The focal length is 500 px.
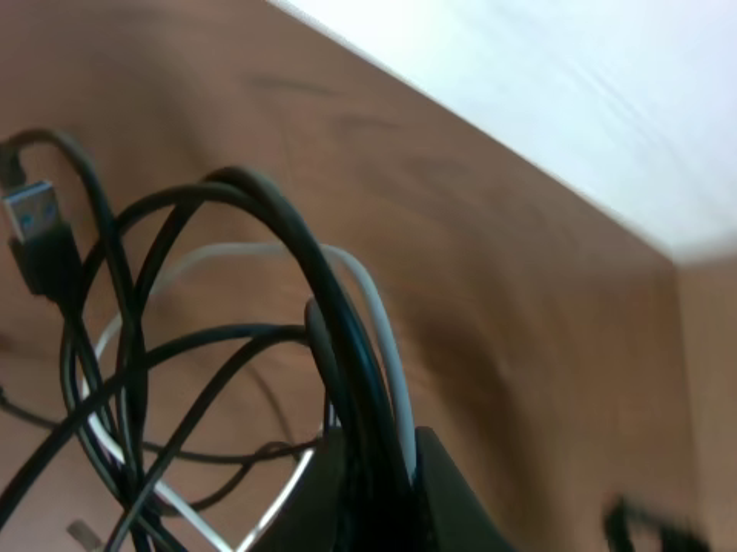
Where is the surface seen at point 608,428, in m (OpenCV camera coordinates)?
(0.342, 0.218, 0.698)

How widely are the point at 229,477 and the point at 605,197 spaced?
71.3 cm

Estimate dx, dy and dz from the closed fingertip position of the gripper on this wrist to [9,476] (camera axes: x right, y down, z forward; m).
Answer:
(-0.211, 0.084, 0.199)

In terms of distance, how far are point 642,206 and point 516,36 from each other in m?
0.45

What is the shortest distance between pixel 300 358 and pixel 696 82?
1.773 ft

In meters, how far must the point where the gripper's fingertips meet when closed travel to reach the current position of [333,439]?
0.01

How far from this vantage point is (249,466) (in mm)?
380

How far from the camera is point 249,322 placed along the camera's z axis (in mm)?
389

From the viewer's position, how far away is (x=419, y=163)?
1.859 ft

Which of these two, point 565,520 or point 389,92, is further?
point 565,520

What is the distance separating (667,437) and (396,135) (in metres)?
0.67

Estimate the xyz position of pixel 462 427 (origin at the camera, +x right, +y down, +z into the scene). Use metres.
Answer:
(0.100, 0.160, 0.525)

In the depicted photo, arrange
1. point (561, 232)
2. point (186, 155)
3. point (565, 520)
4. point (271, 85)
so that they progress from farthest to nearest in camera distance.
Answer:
point (561, 232) → point (565, 520) → point (271, 85) → point (186, 155)

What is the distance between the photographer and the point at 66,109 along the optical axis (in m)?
0.35

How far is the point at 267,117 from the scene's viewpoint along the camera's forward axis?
17.84 inches

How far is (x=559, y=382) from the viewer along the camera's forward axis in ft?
2.13

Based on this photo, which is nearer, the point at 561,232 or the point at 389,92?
the point at 389,92

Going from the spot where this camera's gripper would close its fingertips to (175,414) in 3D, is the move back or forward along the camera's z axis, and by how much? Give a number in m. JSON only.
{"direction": "forward", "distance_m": 0.260}

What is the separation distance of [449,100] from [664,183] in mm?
387

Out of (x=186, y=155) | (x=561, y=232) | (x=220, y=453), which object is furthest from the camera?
(x=561, y=232)

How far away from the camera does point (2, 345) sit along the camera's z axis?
0.999 ft

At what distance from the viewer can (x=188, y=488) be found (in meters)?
0.35

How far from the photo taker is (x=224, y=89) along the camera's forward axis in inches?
17.02

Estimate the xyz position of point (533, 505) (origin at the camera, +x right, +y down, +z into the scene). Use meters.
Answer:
(0.191, 0.265, 0.568)

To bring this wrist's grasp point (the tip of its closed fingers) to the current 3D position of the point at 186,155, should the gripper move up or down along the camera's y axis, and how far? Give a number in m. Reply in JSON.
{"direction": "up", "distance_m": 0.129}

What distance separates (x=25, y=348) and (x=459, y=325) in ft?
1.30

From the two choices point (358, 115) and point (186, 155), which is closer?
point (186, 155)
